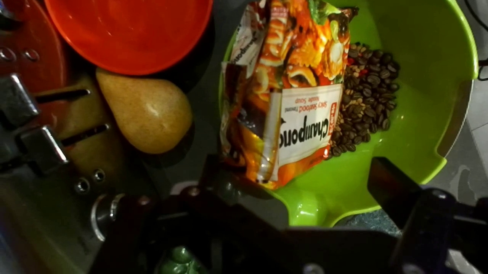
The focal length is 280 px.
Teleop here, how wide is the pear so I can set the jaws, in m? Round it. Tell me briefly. Approximately 0.07 meters.
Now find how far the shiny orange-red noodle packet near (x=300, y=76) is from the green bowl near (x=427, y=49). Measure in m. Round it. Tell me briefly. It comes to 0.13 meters.
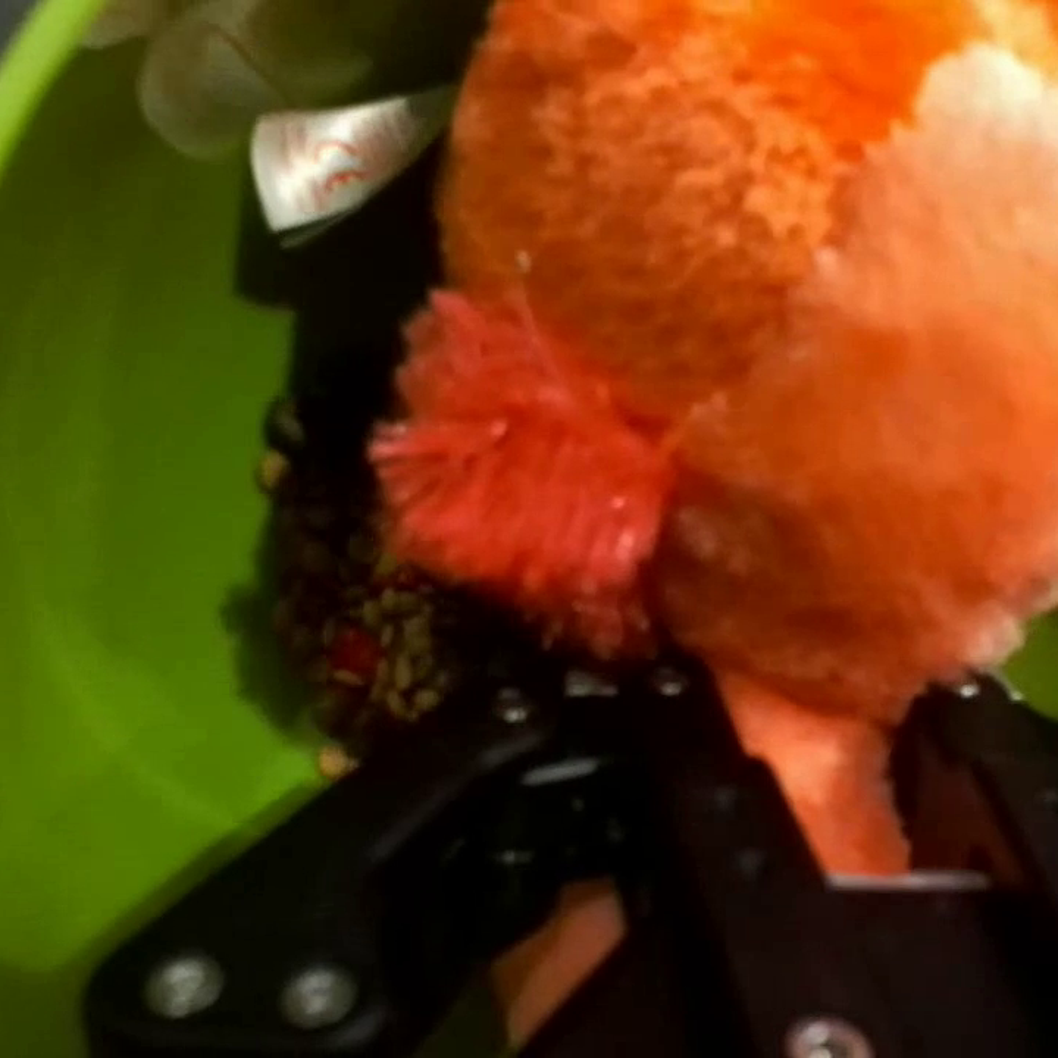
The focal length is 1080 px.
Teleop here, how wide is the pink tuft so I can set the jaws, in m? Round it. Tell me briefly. Approximately 0.03 meters.
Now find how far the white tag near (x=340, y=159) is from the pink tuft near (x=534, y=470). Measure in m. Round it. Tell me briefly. It comes to 0.05 meters.
